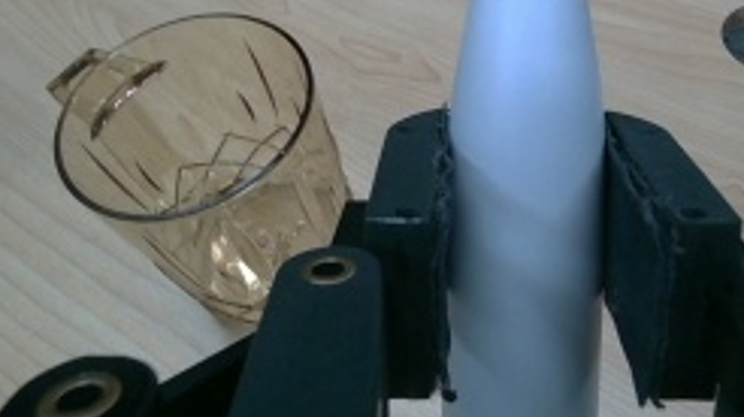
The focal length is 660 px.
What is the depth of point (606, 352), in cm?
24.4
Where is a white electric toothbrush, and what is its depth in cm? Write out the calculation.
Pixel: (524, 125)
Edge pixels: (451, 122), (602, 125)
Span in the image = sqrt((602 - 451)^2 + (125 - 122)^2) = 151 px
Actual span ≈ 2.1 cm
Distance = focal length * actual span / span in the image = 660 * 2.1 / 151 = 9.2 cm
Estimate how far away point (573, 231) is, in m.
0.090
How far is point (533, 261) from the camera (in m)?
0.089
